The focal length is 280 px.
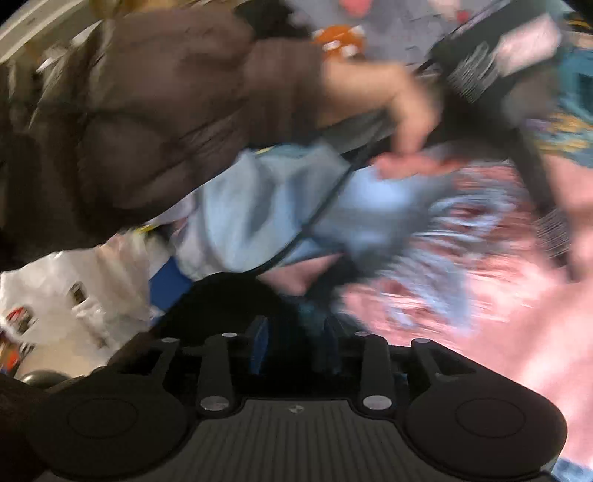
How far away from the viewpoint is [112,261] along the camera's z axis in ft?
1.61

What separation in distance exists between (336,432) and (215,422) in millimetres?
25

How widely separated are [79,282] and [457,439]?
2.012 ft

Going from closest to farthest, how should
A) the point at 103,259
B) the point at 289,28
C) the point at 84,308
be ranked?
the point at 84,308 < the point at 103,259 < the point at 289,28

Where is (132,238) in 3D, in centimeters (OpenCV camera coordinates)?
(-36.8, -5.0, 52.4)

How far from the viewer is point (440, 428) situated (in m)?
0.04

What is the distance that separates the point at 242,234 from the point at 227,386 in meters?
0.35

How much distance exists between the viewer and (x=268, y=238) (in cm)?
37.8

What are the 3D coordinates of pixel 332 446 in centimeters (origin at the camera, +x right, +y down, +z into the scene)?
(0.6, 3.5, 4.3)

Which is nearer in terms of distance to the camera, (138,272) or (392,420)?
(392,420)

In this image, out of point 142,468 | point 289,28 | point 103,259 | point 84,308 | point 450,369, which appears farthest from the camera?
point 289,28

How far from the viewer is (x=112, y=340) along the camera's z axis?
0.42 m

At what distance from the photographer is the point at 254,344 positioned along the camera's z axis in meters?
0.09

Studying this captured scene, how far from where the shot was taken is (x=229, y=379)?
0.07m

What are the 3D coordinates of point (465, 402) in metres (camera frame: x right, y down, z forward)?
(0.039, 0.034, 0.050)

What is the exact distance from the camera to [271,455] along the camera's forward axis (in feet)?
0.14

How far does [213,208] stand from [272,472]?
0.44 metres

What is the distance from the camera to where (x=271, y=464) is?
39 millimetres

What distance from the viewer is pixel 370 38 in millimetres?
614

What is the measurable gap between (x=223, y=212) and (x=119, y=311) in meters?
0.29

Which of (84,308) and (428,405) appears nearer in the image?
(428,405)

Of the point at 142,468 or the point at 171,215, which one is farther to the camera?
the point at 171,215

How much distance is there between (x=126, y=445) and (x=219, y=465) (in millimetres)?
19
